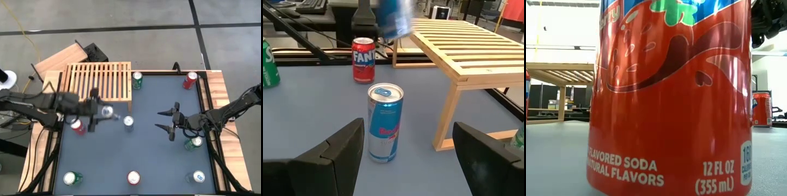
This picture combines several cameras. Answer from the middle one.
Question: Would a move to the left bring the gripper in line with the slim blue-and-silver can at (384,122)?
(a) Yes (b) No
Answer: a

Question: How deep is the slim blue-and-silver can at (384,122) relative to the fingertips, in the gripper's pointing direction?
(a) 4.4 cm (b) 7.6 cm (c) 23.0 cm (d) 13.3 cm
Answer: d

